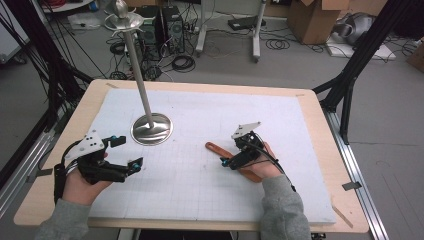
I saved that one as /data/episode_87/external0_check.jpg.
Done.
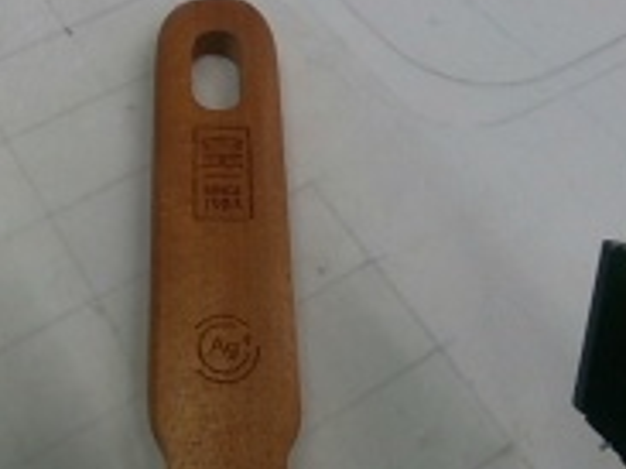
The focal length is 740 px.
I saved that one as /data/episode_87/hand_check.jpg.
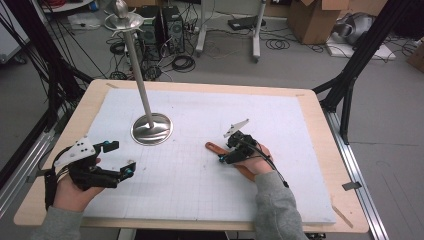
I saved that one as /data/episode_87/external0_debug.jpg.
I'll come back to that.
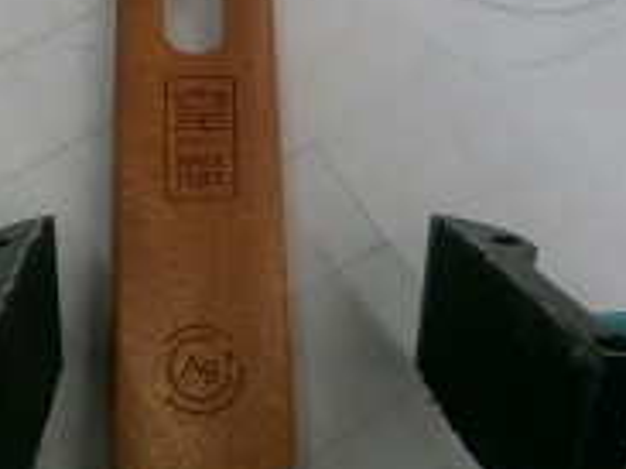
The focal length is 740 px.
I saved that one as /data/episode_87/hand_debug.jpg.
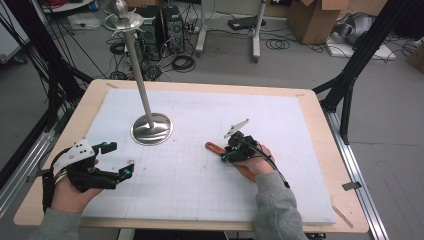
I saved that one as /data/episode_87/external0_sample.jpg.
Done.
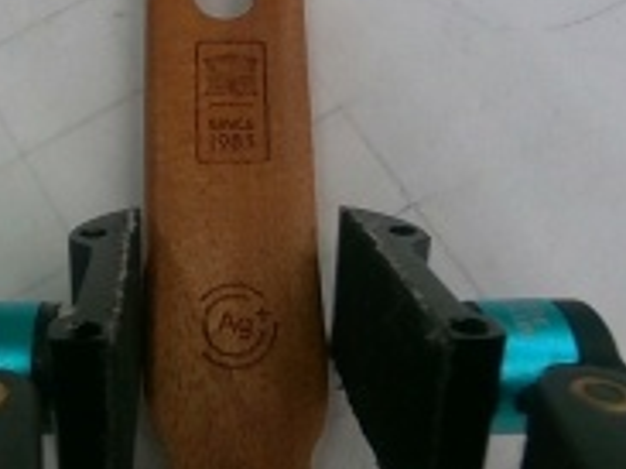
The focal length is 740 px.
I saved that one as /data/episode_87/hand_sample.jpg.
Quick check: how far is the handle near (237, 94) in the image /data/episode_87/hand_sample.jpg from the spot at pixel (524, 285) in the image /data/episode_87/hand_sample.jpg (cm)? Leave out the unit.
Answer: 5.2
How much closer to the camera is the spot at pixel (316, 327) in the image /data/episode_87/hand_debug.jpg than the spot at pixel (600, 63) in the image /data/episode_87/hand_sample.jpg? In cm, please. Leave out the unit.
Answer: 2.3
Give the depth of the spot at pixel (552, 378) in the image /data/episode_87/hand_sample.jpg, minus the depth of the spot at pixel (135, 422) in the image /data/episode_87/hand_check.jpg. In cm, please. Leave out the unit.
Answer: -4.8
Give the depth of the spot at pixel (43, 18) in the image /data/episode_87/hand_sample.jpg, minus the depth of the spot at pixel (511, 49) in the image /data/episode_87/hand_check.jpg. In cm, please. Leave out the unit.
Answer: -5.4
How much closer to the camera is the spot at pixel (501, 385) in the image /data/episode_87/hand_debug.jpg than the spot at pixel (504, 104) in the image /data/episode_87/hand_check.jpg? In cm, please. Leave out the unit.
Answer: 8.6
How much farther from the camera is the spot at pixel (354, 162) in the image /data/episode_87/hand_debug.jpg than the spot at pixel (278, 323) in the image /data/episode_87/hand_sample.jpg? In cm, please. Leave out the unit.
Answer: 3.0
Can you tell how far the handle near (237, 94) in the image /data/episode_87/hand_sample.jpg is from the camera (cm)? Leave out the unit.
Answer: 11.3
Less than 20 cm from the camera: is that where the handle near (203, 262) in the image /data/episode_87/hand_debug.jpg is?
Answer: Yes
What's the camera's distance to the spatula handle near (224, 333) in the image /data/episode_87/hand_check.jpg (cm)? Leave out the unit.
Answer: 12.4
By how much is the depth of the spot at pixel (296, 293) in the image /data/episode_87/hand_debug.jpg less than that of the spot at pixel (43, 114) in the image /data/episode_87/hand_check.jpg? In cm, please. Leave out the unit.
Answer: 3.4
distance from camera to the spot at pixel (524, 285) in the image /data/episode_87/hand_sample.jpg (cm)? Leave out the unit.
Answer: 12.0
